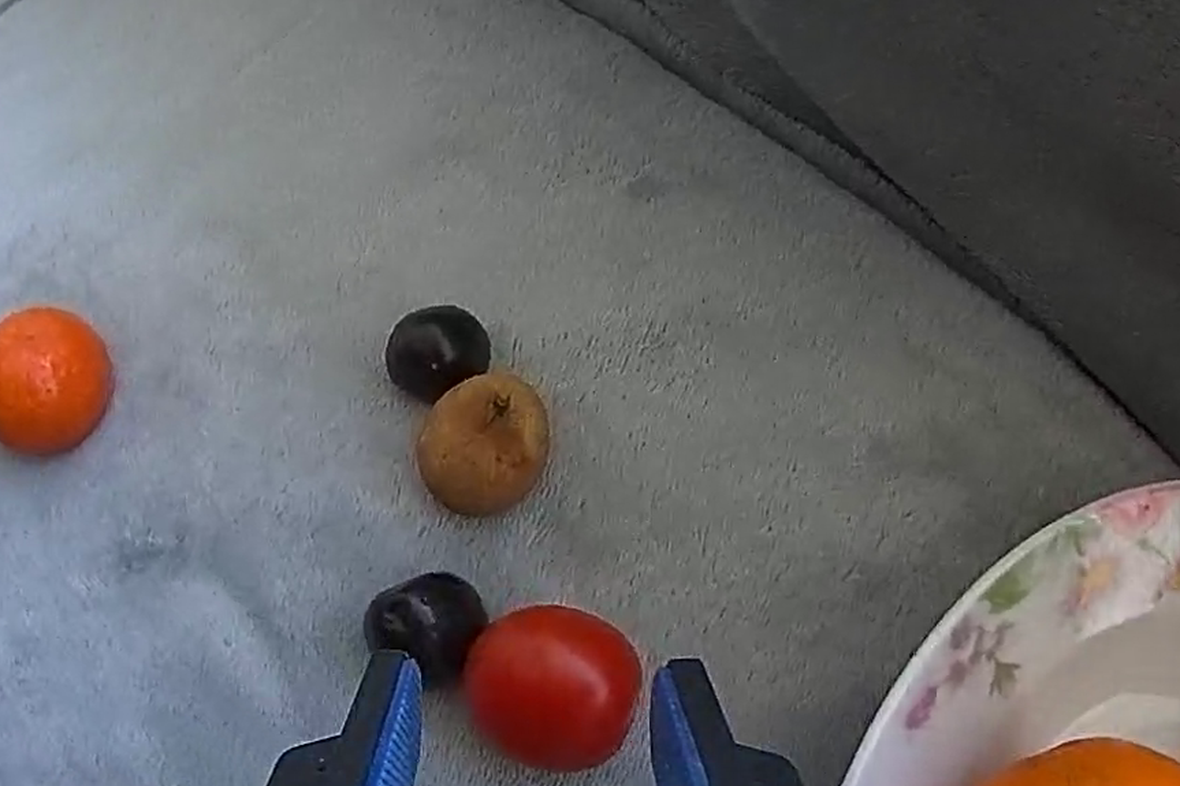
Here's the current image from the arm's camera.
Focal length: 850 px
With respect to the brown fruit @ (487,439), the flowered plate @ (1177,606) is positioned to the right in the frame.
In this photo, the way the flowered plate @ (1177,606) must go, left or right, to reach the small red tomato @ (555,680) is left.
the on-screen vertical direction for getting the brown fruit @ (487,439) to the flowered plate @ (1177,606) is down
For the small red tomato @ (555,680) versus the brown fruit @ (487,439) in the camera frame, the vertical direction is down.
